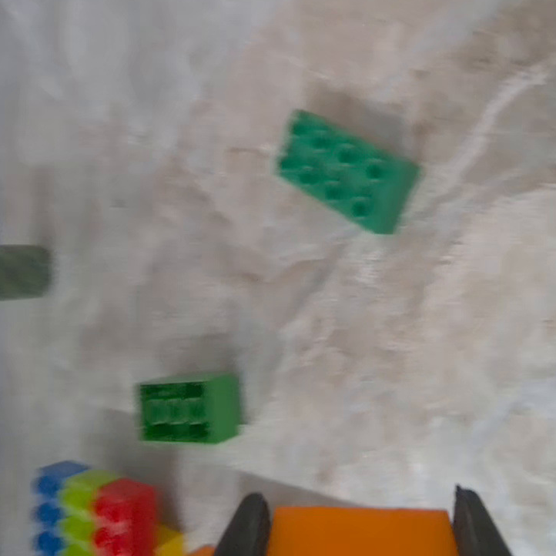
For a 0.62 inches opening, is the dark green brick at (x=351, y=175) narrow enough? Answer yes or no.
no
